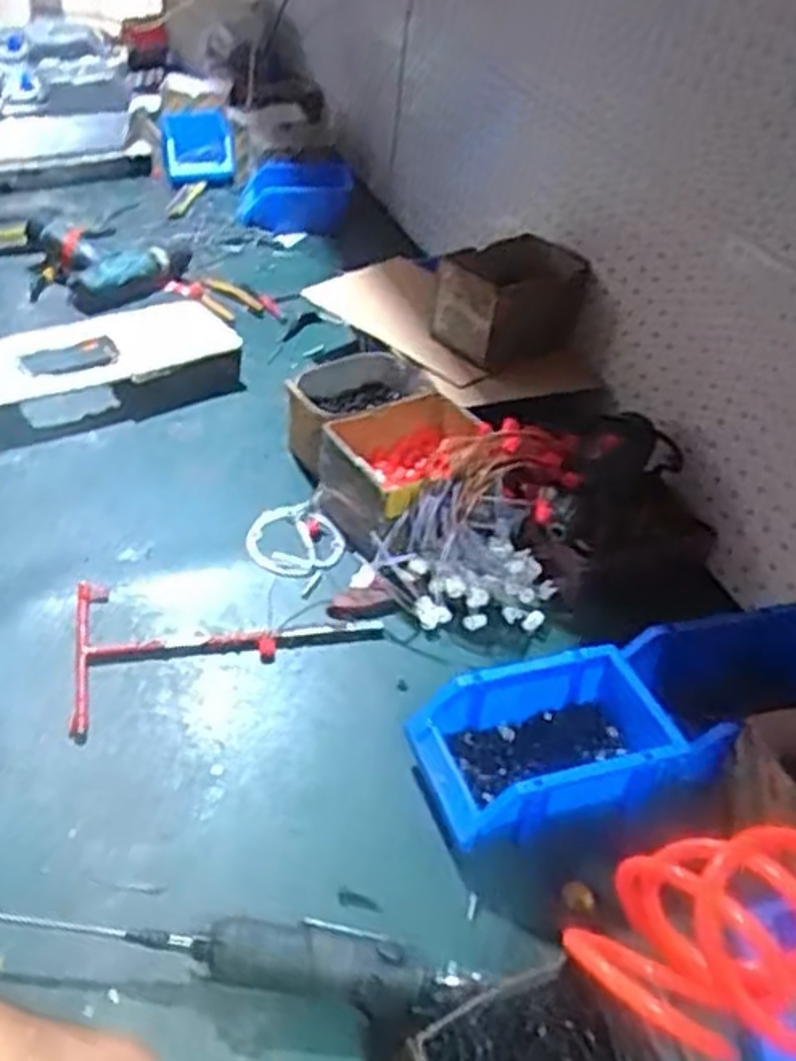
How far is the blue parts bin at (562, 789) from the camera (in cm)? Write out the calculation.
Edges: (432, 804), (737, 726)
Physical size ≈ 24.8 cm
Apparent size = √((737 − 432)² + (804 − 726)²) = 315 px
Focal length ≈ 970 px
Distance = focal length × physical size / apparent size = 970 × 24.8 / 315 = 76.4 cm
